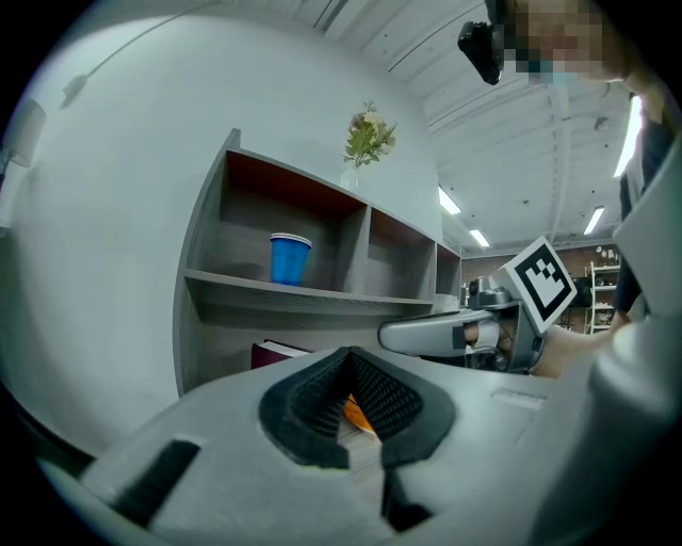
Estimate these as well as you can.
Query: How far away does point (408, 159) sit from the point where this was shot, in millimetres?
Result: 701 mm
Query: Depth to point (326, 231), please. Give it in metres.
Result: 0.433 m
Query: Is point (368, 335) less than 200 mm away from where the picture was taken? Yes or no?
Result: no
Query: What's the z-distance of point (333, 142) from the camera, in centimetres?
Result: 46.3 cm
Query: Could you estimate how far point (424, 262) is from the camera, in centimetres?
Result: 53.4 cm
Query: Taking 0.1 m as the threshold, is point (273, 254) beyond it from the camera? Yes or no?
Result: yes
